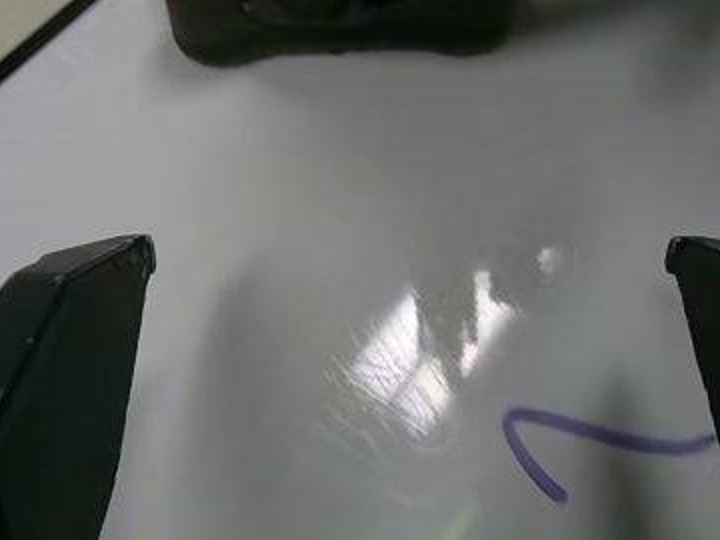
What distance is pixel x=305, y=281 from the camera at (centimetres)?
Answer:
13.6
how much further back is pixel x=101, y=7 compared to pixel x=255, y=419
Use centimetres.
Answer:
4.0
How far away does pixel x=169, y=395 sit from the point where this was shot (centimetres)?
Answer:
12.6
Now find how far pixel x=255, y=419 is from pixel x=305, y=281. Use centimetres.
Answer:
2.5
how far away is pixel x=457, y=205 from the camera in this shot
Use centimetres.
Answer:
14.3
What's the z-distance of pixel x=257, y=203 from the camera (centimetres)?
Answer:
14.3
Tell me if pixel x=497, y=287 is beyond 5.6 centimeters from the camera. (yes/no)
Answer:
Yes.
